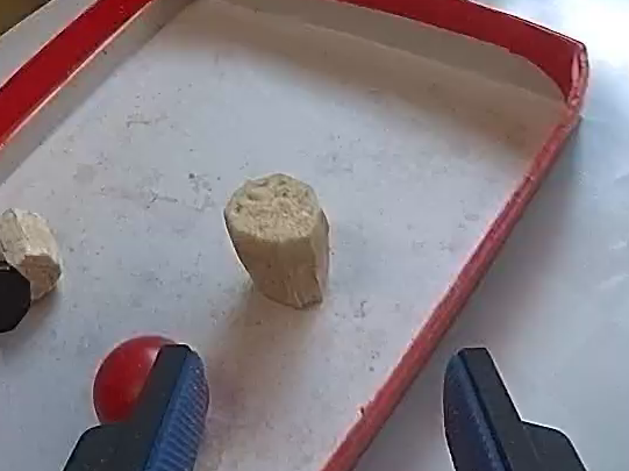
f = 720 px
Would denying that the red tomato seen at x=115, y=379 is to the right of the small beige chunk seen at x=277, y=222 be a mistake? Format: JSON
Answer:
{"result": "no"}
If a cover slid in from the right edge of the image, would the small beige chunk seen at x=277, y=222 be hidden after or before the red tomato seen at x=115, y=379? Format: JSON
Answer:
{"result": "before"}
